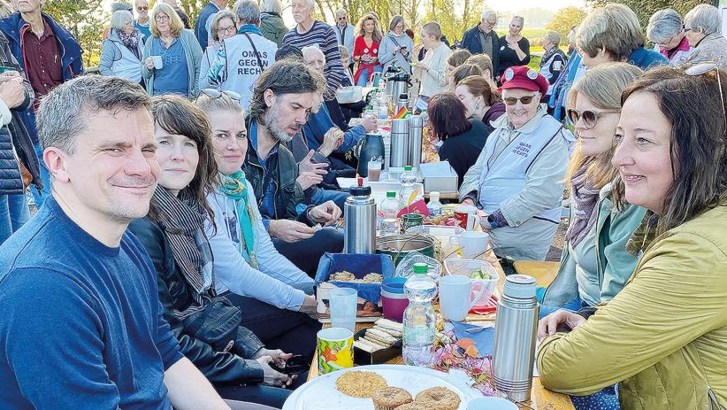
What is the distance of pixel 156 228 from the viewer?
6.91 feet

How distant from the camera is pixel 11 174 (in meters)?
3.12

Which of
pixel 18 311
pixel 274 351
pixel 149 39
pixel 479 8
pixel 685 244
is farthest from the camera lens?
pixel 479 8

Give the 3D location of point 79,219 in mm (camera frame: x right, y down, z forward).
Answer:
(-677, 34, 1508)

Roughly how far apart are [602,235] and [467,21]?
939 inches

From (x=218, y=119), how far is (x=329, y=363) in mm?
1498

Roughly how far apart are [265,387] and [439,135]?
3.09m

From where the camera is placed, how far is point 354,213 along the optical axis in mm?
2632

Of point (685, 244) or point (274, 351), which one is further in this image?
point (274, 351)

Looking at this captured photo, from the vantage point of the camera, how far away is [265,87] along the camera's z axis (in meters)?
3.68

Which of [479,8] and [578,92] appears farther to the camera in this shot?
[479,8]

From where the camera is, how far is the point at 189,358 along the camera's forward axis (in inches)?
84.9

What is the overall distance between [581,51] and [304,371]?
3.08 m

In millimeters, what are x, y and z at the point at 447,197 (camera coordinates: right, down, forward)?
(589, -49, 4367)

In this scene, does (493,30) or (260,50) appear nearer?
(260,50)

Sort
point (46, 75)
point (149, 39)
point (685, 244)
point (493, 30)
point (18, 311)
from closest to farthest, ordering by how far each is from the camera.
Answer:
point (18, 311)
point (685, 244)
point (46, 75)
point (149, 39)
point (493, 30)

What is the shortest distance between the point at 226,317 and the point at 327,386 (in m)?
0.78

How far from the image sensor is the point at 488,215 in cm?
394

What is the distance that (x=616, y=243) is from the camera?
214 centimetres

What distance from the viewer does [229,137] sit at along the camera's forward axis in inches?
114

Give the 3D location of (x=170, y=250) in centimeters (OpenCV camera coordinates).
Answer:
(-65, 15, 214)

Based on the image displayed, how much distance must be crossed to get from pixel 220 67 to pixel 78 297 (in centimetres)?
510

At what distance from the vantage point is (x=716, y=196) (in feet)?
5.22
